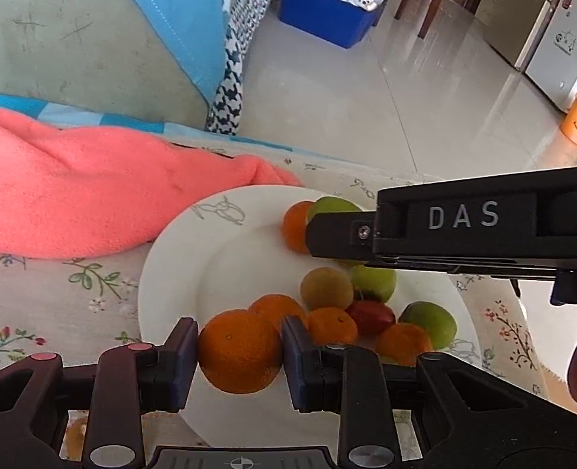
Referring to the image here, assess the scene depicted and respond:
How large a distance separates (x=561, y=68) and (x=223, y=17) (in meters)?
2.72

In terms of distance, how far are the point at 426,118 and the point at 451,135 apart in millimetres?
101

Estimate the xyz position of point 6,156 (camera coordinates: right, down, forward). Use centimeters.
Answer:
(-17.6, -4.9, 23.4)

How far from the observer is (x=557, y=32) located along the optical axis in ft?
7.40

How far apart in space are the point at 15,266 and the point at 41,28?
22.2 centimetres

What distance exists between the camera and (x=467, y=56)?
236.3 centimetres

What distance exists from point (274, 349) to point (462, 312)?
19.2cm

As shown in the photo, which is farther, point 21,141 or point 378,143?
point 378,143

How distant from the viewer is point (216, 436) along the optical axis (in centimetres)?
17.6

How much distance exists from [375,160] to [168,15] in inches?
33.47

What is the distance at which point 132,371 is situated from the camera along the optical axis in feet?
0.29

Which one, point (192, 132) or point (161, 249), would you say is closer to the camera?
point (161, 249)

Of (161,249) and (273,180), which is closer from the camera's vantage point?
(161,249)

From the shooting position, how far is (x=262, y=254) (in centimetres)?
27.4

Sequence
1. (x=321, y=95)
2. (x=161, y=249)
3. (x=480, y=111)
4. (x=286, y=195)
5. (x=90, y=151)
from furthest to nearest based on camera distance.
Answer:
(x=480, y=111)
(x=321, y=95)
(x=286, y=195)
(x=90, y=151)
(x=161, y=249)

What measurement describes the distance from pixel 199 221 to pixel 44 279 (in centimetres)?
9.9

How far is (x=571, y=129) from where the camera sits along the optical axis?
1933mm

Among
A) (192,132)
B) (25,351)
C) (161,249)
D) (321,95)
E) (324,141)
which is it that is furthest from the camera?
(321,95)

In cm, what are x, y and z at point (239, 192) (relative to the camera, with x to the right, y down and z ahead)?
(-3.2, -2.8, 29.4)

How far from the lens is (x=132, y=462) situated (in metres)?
0.06

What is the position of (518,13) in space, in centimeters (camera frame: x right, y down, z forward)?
(170.9, -156.2, 260.5)

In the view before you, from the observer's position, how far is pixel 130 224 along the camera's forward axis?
250mm

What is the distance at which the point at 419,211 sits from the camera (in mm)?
112
